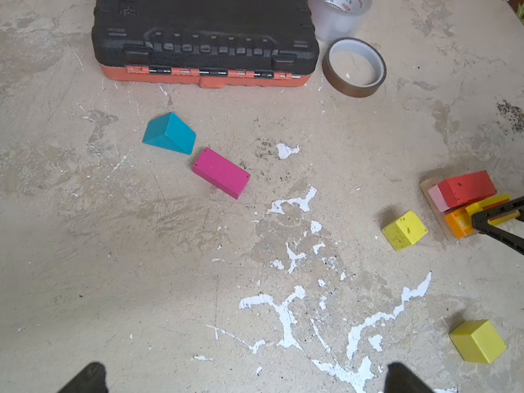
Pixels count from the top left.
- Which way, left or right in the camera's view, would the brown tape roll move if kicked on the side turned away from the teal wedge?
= left
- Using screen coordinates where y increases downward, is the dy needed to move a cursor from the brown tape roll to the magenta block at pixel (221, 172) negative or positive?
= positive
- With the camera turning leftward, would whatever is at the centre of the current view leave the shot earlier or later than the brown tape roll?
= later
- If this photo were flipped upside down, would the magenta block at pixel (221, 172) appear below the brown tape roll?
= no
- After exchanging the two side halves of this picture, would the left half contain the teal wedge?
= no
